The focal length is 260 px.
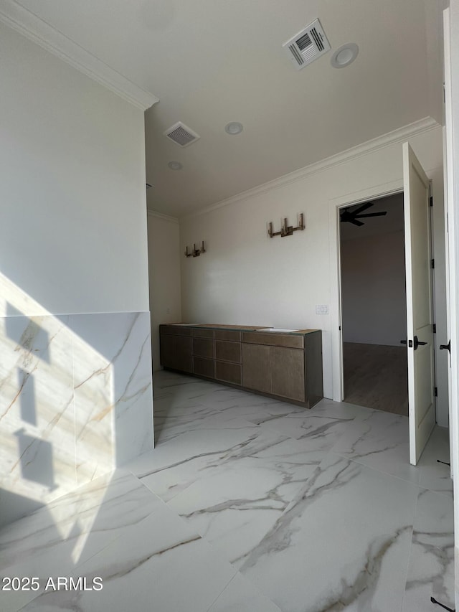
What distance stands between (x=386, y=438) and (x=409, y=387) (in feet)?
2.04

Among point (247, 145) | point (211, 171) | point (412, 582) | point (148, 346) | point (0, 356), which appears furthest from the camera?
point (211, 171)

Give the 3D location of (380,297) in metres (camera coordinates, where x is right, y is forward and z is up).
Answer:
(4.13, 7.11, 0.24)

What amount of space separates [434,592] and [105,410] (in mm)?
1889

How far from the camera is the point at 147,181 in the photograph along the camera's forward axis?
354 cm

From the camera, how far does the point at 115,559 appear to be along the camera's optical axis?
118 centimetres

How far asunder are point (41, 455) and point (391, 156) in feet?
12.6

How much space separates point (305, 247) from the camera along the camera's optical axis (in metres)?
3.30

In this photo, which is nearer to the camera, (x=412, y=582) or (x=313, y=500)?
(x=412, y=582)

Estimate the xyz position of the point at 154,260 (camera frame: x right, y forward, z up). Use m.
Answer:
(-1.33, 4.62, 0.82)

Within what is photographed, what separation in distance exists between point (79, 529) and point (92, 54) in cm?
284

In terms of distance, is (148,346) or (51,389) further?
(148,346)

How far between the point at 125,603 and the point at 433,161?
3711 millimetres

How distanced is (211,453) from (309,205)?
294 centimetres

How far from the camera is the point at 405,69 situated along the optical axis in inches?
74.2

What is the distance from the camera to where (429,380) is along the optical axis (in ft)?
7.63

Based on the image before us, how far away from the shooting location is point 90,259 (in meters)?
1.76

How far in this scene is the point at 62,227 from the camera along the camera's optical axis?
163 centimetres

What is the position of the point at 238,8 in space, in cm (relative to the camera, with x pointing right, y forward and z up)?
(5, 148, 169)

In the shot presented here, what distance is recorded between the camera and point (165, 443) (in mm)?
2195

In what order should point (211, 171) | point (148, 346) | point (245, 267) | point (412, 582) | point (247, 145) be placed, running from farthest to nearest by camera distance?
1. point (245, 267)
2. point (211, 171)
3. point (247, 145)
4. point (148, 346)
5. point (412, 582)

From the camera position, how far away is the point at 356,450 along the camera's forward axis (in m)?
2.02
